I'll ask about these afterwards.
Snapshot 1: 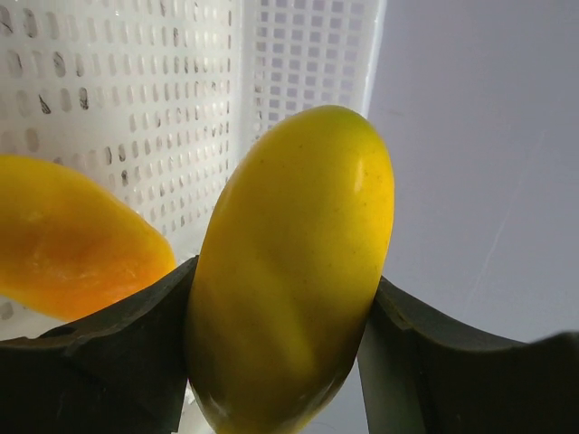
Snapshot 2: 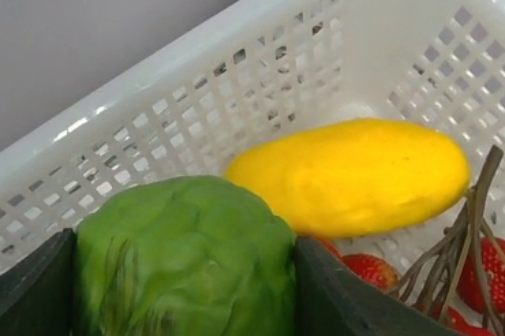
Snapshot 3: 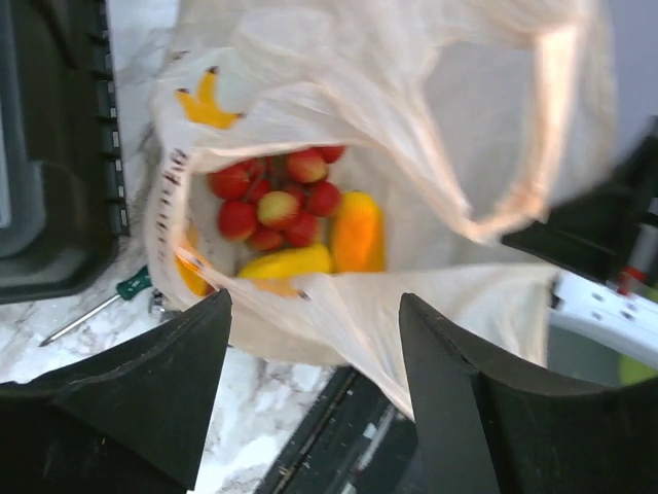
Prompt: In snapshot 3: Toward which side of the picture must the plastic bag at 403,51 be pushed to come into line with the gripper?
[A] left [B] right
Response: [A] left

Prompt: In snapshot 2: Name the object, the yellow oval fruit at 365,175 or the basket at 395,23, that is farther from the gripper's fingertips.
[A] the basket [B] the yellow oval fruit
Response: [A] the basket

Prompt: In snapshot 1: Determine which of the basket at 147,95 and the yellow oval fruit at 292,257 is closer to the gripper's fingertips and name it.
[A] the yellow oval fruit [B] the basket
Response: [A] the yellow oval fruit

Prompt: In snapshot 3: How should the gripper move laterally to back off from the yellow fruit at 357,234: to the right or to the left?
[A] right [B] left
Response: [B] left

